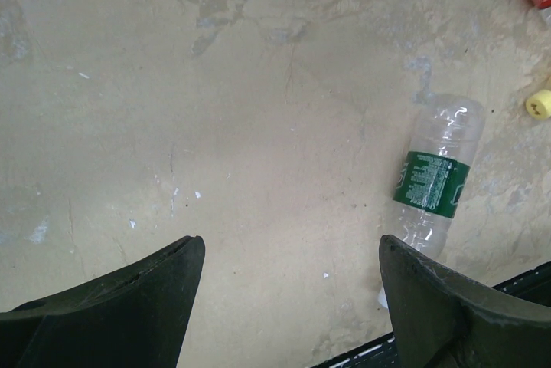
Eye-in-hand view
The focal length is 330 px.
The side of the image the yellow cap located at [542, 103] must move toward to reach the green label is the left.
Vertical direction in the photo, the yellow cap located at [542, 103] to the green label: down.
